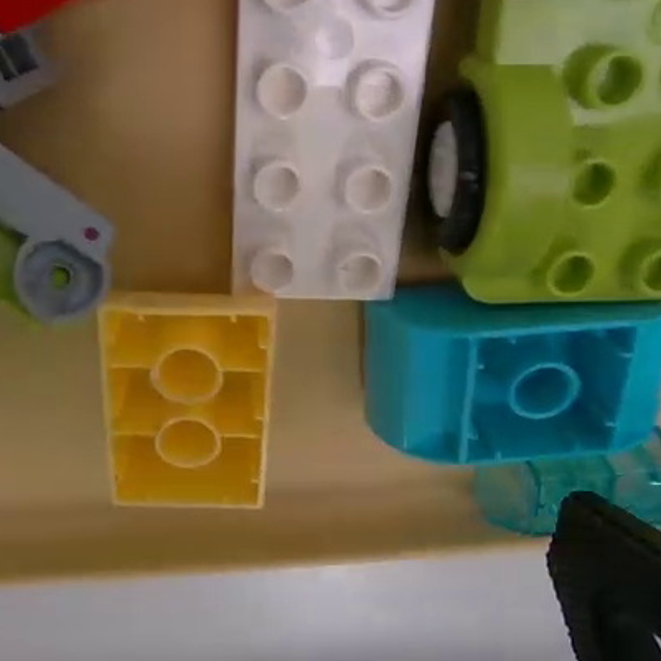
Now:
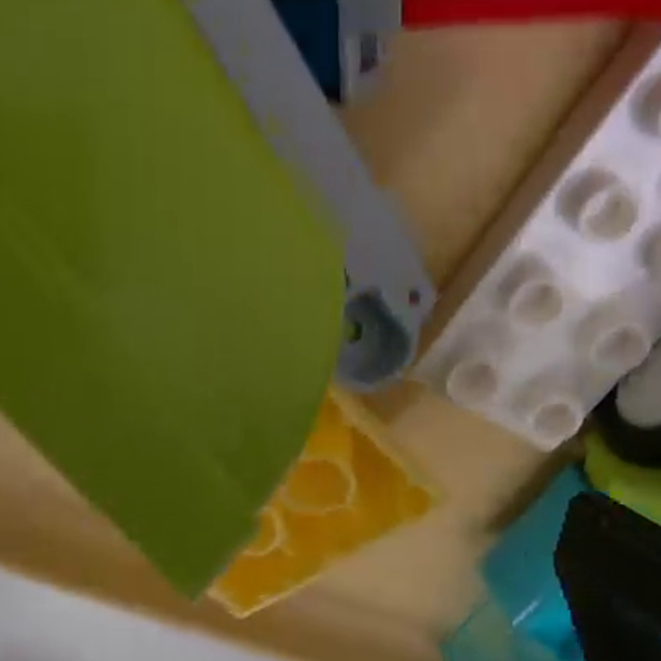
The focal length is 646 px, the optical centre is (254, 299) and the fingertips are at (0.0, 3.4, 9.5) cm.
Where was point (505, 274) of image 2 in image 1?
[245, 173]
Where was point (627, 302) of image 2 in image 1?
[354, 145]
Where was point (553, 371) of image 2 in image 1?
[335, 233]
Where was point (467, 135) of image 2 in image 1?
[167, 85]
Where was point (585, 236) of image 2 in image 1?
[279, 114]
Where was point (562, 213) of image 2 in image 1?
[254, 105]
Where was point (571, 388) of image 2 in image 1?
[359, 239]
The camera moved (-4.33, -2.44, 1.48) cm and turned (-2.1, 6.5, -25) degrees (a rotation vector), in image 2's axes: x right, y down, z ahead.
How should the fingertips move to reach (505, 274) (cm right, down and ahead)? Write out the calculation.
Same point in image 1: (245, 173)
Lens distortion: small
Corrected for the turn = (245, 173) rotated by (2.1, -6.5, 25) degrees = (233, 141)
Disparity in x = 233 − 505 = -272 px
Pixels from centre = 233 − 254 = -21 px
Depth = (focal length × move right − pixels from centre × move ahead) ÷ disparity = (646 × (-4.33) − (-21) × 1.48) ÷ (-272) = (-2797.18 − (-31.08)) ÷ (-272) = -2766.1 ÷ (-272) = 10.2 cm
Right of the camera = (x − centre x) × depth ÷ focal length = (505 − 254) × 10.2 ÷ 646 = 4.0 cm
Down from the camera = (y − centre y) × depth ÷ focal length = (274 − 299) × 10.2 ÷ 646 = -0.4 cm
From the fingertips = (right, down, depth) − fingertips = (4.0, -0.4, 10.2) − (0.0, 3.4, 9.5) = (4.0, -3.8, 0.7) cm
If I closed now, would that point be between the fingertips? no
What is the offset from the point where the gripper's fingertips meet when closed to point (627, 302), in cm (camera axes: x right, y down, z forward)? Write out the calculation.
Same point in image 1: (354, 145)
Lens distortion: small
Corrected for the turn = (354, 145) rotated by (2.1, -6.5, 25) degrees = (343, 164)
Disparity in x = 343 − 627 = -284 px
Pixels from centre = 343 − 254 = 89 px
Depth = (focal length × move right − pixels from centre × move ahead) ÷ disparity = (646 × (-4.33) − 89 × 1.48) ÷ (-284) = (-2797.18 − 131.72) ÷ (-284) = -2928.9 ÷ (-284) = 10.3 cm
Right of the camera = (x − centre x) × depth ÷ focal length = (627 − 254) × 10.3 ÷ 646 = 5.9 cm
Down from the camera = (y − centre y) × depth ÷ focal length = (302 − 299) × 10.3 ÷ 646 = 0.0 cm
From the fingertips = (right, down, depth) − fingertips = (5.9, 0.0, 10.3) − (0.0, 3.4, 9.5) = (5.9, -3.4, 0.8) cm
If I closed now, would that point be between the fingertips? no
